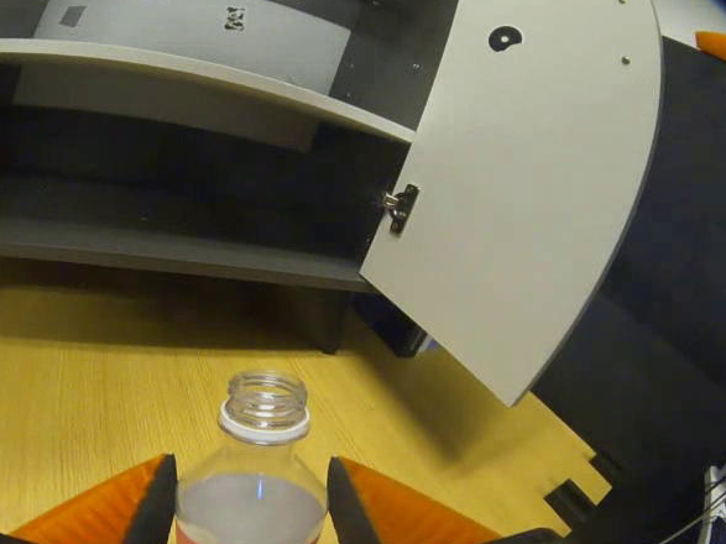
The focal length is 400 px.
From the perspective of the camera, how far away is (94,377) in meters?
0.287

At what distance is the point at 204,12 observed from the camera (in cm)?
43.8

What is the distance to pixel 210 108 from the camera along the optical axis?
0.517 metres

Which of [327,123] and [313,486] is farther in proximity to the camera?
[327,123]

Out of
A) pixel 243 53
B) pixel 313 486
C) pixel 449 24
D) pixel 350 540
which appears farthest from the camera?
pixel 243 53

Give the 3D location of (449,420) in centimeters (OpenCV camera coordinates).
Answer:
(12.3, 21.3, 47.6)

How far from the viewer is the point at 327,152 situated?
1.935ft

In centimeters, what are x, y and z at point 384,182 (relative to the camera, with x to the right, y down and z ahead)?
(3.0, -12.3, 47.4)

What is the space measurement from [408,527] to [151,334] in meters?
0.391

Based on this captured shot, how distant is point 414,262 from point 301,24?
0.477 metres

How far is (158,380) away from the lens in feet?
1.079

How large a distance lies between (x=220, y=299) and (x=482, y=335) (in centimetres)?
36.4

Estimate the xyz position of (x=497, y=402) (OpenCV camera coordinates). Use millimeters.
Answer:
(228, 226, 580)

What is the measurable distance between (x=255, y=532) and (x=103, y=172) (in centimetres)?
57.9

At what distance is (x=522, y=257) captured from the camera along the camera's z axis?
1.031ft

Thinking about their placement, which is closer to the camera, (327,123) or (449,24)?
(449,24)

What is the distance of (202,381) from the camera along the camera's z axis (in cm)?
35.8

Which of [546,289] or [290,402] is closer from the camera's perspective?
[290,402]

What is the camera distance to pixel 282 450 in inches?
4.35

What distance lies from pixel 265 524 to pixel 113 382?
0.282 m

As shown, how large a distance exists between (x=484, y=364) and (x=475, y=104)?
283 millimetres

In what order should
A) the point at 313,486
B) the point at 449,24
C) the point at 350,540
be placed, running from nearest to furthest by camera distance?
the point at 350,540 < the point at 313,486 < the point at 449,24

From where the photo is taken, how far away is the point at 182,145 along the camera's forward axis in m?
0.524
